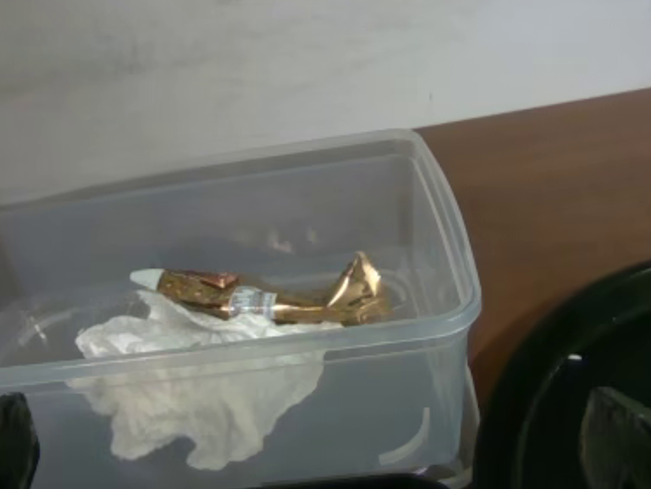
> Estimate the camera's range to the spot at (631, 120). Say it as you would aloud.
Fifty-five centimetres.
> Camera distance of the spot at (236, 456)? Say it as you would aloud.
Twenty-seven centimetres.
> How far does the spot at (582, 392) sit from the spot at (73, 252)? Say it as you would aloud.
Thirty-four centimetres.
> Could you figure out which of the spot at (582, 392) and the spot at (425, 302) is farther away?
The spot at (425, 302).
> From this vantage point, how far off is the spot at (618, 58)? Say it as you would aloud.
Fifty-nine centimetres.
